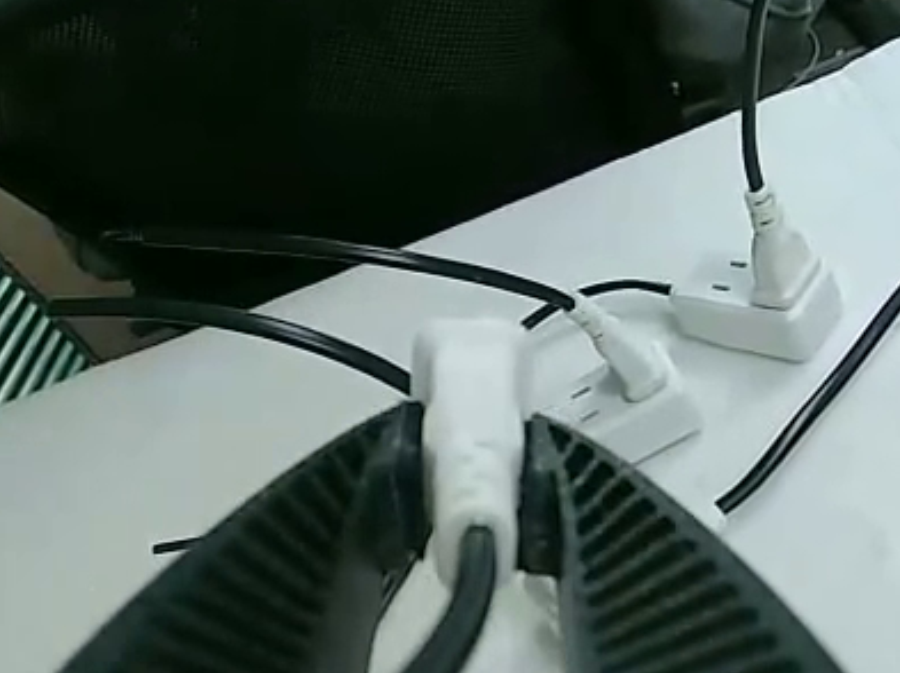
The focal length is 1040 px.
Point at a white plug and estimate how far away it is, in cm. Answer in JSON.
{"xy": [770, 305], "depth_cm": 32.5}
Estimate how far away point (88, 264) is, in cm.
80.3
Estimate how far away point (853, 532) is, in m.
0.279
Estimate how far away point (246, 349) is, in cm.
49.7
